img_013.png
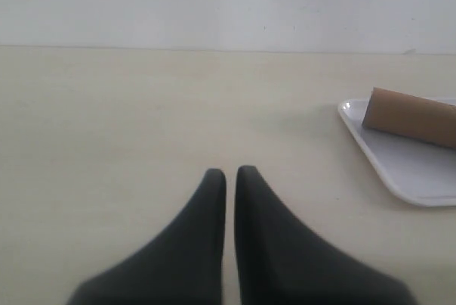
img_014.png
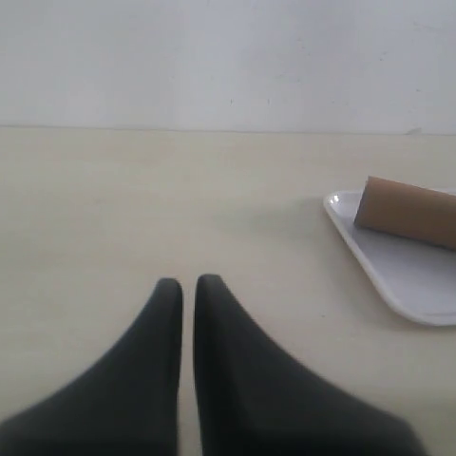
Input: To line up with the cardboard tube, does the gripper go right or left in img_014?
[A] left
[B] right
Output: B
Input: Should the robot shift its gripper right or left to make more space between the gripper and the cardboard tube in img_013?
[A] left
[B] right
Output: A
